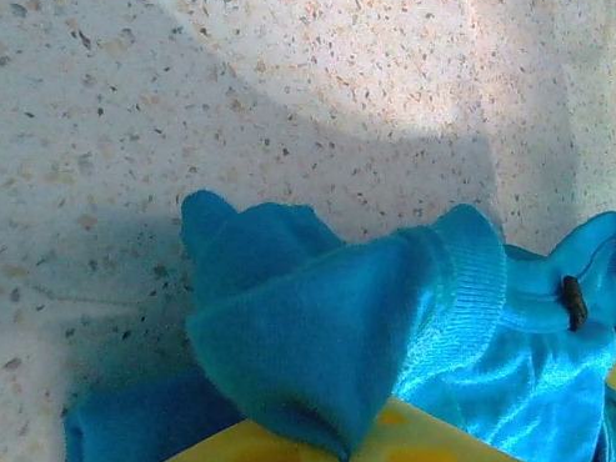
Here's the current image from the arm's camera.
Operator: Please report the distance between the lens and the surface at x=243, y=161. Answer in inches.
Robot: 5.9
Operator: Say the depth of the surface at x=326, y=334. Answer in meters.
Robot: 0.077
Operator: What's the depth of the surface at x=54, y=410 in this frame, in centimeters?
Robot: 11.8
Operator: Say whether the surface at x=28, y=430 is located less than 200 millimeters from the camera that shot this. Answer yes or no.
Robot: yes
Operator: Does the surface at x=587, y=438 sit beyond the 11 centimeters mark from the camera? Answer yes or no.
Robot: yes
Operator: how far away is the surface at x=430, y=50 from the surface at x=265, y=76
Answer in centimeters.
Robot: 8.8
